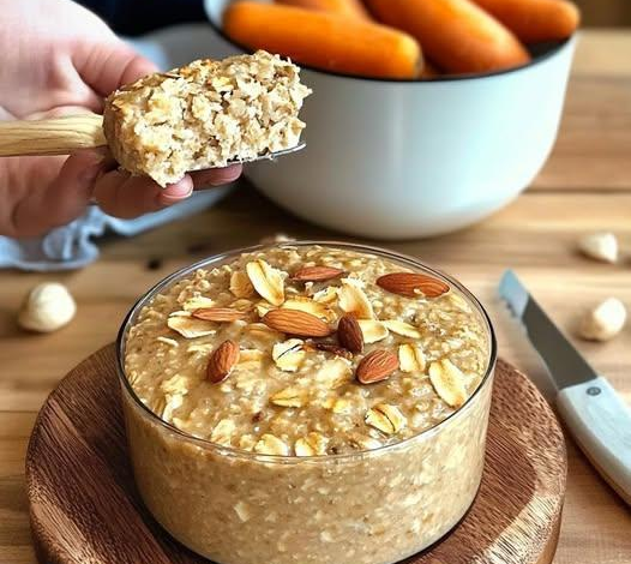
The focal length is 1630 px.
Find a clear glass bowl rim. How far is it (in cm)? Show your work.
Pixel: (293, 244)
Endpoints: (116, 359), (494, 345)
Size in the image = √((494 - 116)² + (359 - 345)²) = 378 px
True size ≈ 12.0 cm
Depth = focal length · true size / size in the image = 1630 · 12.0 / 378 = 51.7 cm
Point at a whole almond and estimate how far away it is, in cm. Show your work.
Pixel: (412, 285)
Endpoints: (377, 281), (448, 288)
Size in the image = √((448 - 377)² + (288 - 281)²) = 71 px
True size ≈ 2.2 cm
Depth = focal length · true size / size in the image = 1630 · 2.2 / 71 = 50.5 cm
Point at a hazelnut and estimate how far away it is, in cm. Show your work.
Pixel: (47, 307)
Endpoints: (18, 323), (71, 295)
Size in the image = √((71 - 18)² + (323 - 295)²) = 60 px
True size ≈ 2.2 cm
Depth = focal length · true size / size in the image = 1630 · 2.2 / 60 = 59.8 cm
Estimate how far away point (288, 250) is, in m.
0.531
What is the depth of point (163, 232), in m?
0.672
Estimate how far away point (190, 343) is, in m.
0.481
